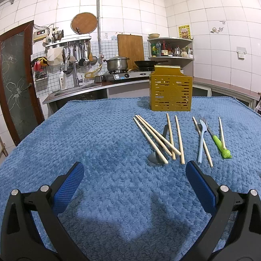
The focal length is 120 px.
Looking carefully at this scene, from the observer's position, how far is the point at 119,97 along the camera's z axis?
1247 millimetres

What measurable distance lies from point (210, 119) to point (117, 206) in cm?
37.6

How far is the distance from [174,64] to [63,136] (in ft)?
7.146

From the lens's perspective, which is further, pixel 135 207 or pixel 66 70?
pixel 66 70

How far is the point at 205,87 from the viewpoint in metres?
1.100

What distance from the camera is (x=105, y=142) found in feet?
0.931

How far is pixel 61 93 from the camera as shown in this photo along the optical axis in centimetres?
107.7

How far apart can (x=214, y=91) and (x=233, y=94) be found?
220 millimetres

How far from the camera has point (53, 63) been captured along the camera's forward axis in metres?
1.066

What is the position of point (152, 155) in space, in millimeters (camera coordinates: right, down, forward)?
(41, 49, 230)

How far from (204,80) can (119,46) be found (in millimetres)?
1233

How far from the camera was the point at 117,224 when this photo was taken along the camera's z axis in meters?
0.124

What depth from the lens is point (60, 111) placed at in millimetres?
498

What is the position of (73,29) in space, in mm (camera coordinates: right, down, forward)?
(-740, -1278, 1066)

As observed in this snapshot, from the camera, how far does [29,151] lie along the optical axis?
252 millimetres

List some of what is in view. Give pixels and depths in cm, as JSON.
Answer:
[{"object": "dark metal spoon", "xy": [155, 158], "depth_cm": 22.3}, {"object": "green frog handle", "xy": [219, 145], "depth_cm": 22.4}, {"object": "blue towel", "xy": [93, 140], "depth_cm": 29.4}, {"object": "yellow slotted utensil holder", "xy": [170, 93], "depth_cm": 39.6}, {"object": "light blue spoon", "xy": [202, 138], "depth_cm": 25.3}]

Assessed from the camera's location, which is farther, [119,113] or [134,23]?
[134,23]

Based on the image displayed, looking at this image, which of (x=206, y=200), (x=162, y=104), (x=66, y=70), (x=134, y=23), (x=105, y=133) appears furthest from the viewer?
(x=134, y=23)
